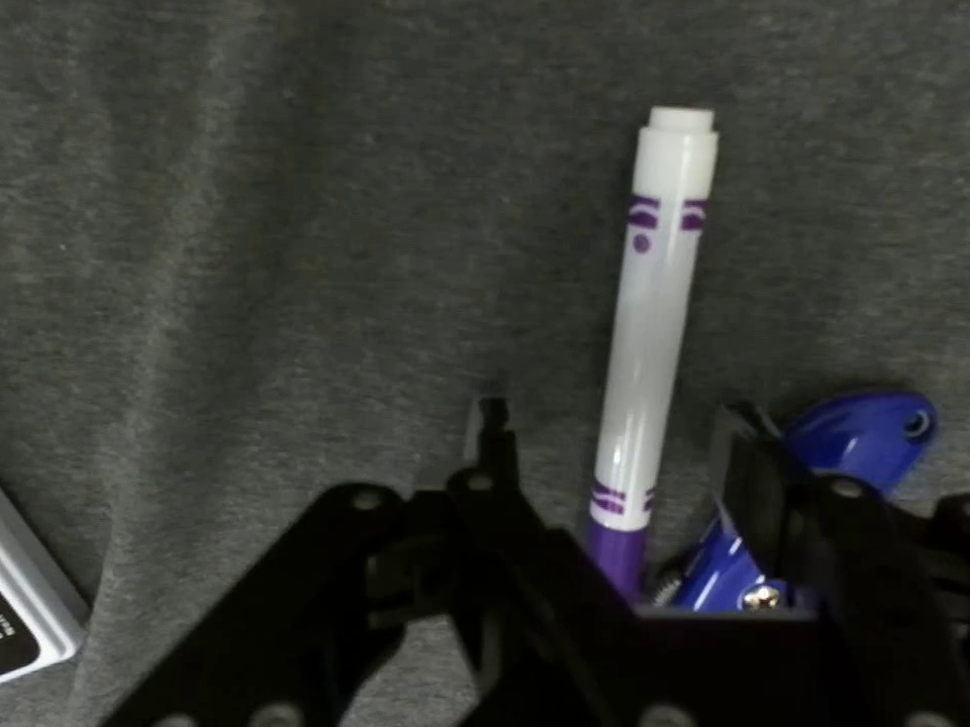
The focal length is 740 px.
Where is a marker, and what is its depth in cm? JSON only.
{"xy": [675, 139], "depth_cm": 14.6}
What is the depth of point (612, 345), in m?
0.17
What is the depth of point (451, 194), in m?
0.16
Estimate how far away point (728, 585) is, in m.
0.18
